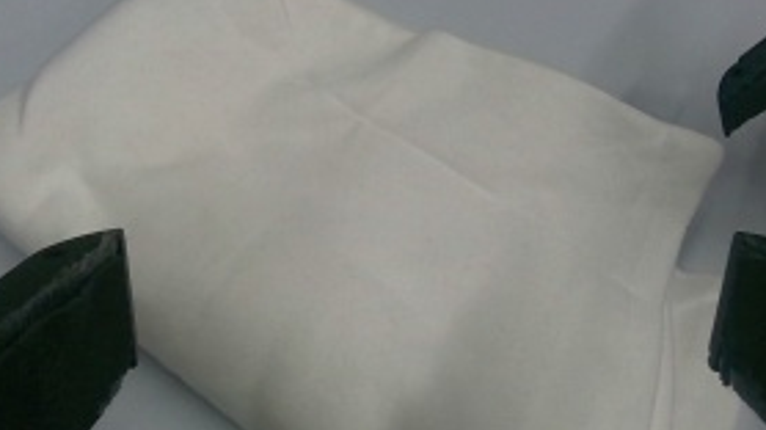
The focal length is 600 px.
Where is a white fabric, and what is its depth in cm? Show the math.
Pixel: (400, 208)
Opposite edges: (13, 94), (731, 420)
Apparent size = sqrt((731 - 13)^2 + (420 - 94)^2) = 789 px
Real size: about 21.2 cm
Distance = focal length * real size / apparent size = 600 * 21.2 / 789 = 16.1 cm
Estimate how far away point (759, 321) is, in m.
0.079
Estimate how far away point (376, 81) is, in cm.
18.8
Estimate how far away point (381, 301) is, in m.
0.147
